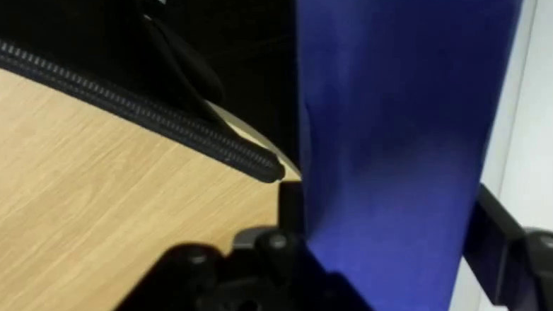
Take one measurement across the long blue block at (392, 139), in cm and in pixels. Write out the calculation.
True size ~ 4.9 cm
Edges: (300, 139), (487, 140)
Size in the image = sqrt((487 - 300)**2 + (140 - 139)**2) = 187 px
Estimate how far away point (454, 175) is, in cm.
14.3
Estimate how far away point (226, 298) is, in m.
0.115
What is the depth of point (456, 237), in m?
0.153
